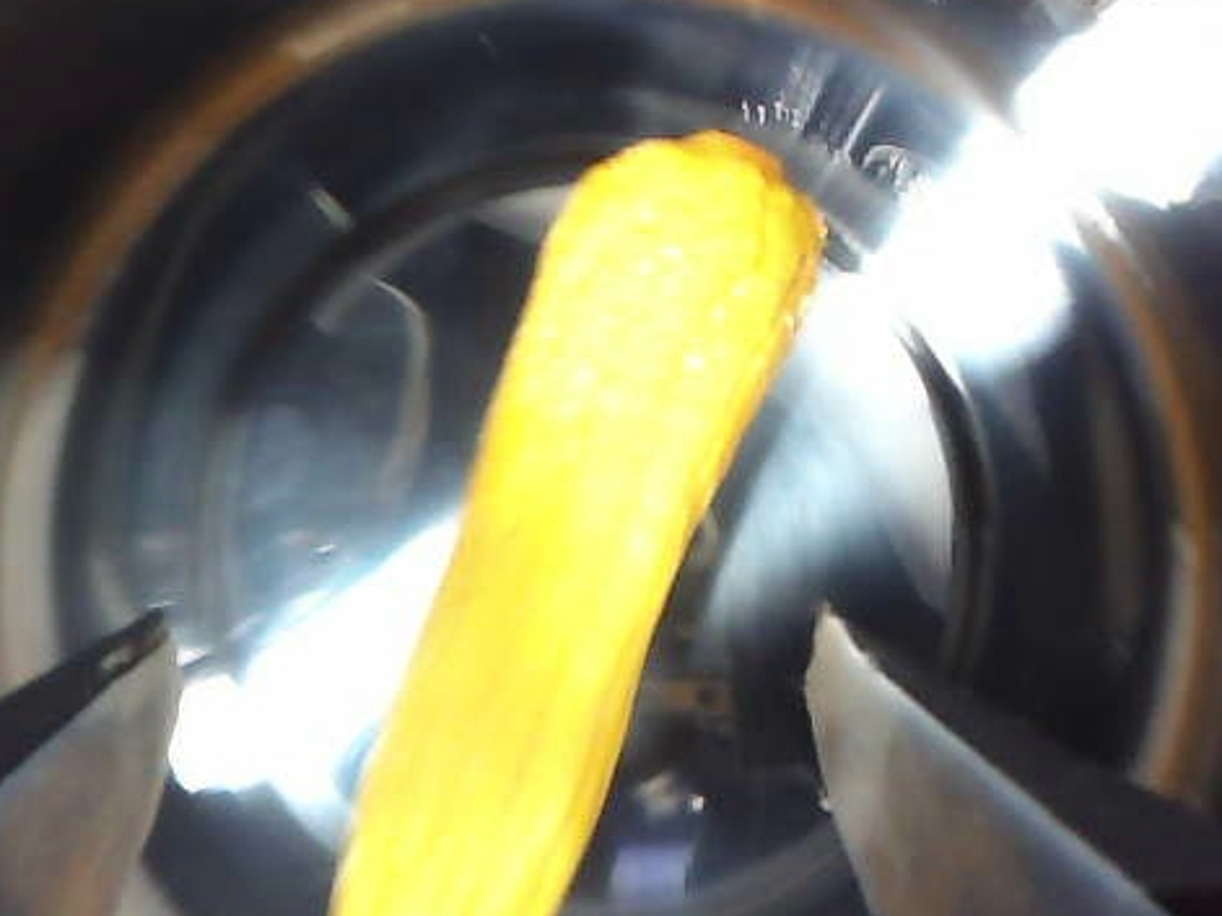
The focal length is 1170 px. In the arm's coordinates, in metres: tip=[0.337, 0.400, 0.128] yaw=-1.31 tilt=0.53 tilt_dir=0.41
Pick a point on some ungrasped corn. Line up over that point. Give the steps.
Ungrasped corn: at (590, 551)
Where the gripper would land: (504, 638)
Offset right in the picture ~ 0.010 m
Offset up in the picture ~ 0.011 m
Picture right, in the arm's axes = (cos(yaw), sin(yaw)) = (cos(-1.31), sin(-1.31)) = (0.258, -0.966)
Picture up, in the arm's axes = (-sin(yaw), cos(yaw)) = (0.966, 0.258)
Move = offset right * picture right + offset up * picture up = 0.010 * (0.258, -0.966) + 0.011 * (0.966, 0.258) = (0.013, -0.007) m
Target = tip + move = (0.337, 0.400) + (0.013, -0.007) = (0.350, 0.393) m
Length of the move = sqrt(0.013**2 + (-0.007)**2) = 0.015 m
Lined up before moving (within 0.02 m)? 0.015 < 0.02, so yes
